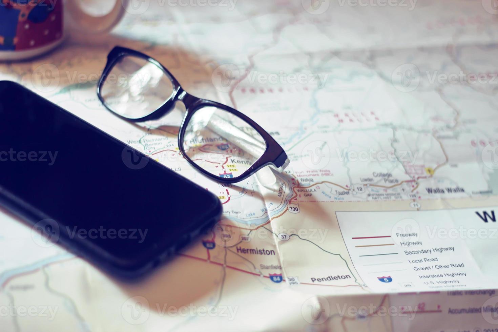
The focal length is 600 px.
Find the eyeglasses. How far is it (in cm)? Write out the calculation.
Location: (200, 122)
Edge pixels: (106, 67), (282, 170)
Apparent size = √((282 − 106)² + (170 − 67)²) = 204 px
Real size ≈ 13.2 cm
Depth = focal length × real size / apparent size = 600 × 13.2 / 204 = 38.8 cm
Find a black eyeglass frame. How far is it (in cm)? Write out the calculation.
Location: (190, 109)
Edge pixels: (107, 62), (283, 168)
Apparent size = √((283 − 107)² + (168 − 62)²) = 205 px
Real size ≈ 13.2 cm
Depth = focal length × real size / apparent size = 600 × 13.2 / 205 = 38.6 cm
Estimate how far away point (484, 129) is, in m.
0.409
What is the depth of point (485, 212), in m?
0.352
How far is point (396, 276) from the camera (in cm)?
31.6
